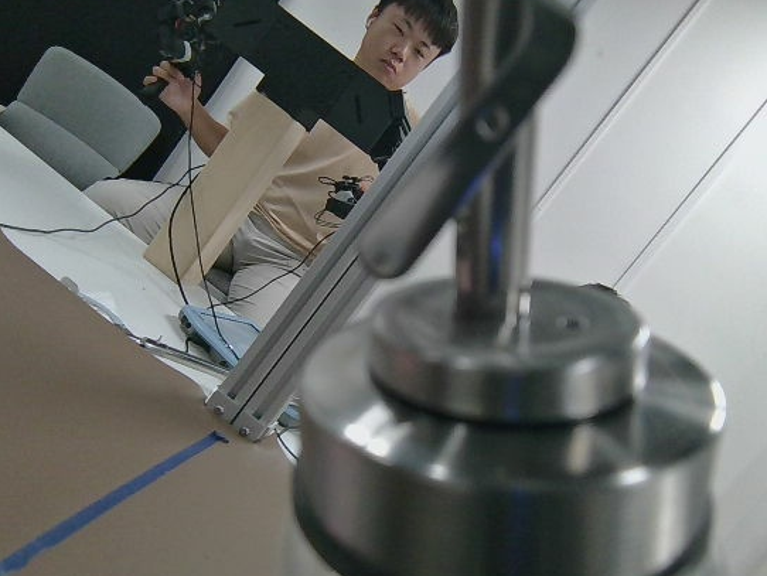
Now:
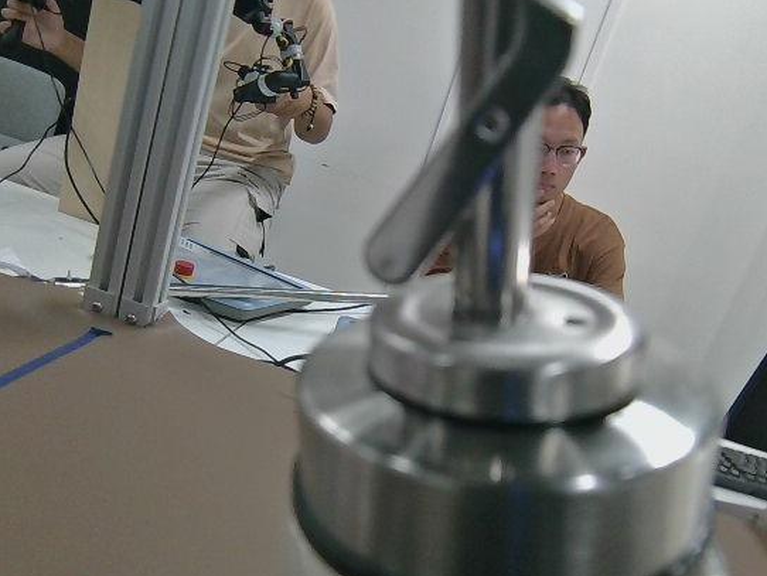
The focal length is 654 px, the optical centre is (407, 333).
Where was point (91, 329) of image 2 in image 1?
[211, 432]
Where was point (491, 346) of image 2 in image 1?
moved
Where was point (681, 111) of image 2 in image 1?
[696, 341]
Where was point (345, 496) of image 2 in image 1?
moved
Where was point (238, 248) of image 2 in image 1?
hidden
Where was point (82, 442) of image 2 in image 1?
[216, 562]
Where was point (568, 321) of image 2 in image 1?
moved
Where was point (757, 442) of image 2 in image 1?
out of view
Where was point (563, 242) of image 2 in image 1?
hidden
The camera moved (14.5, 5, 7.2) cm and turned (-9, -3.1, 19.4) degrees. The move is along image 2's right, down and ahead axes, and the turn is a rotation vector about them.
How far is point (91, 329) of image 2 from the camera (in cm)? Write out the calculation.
Same point in image 1: (211, 432)
Lens distortion: small
Corrected for the turn = (211, 432) rotated by (9, 3.1, -19.4) degrees = (277, 381)
Shift in x = 277 - 91 = 186 px
Pixels from centre = 277 - 407 = -130 px
Depth = (focal length * move right - pixels from centre * move ahead) / shift = (654 * 14.5 - (-130) * 7.2) / 186 = (9483 - (-936)) / 186 = 10419 / 186 = 56.0 cm
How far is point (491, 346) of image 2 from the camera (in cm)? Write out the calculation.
Same point in image 1: it moved, so can't triangulate
Depth: about 18.4 cm
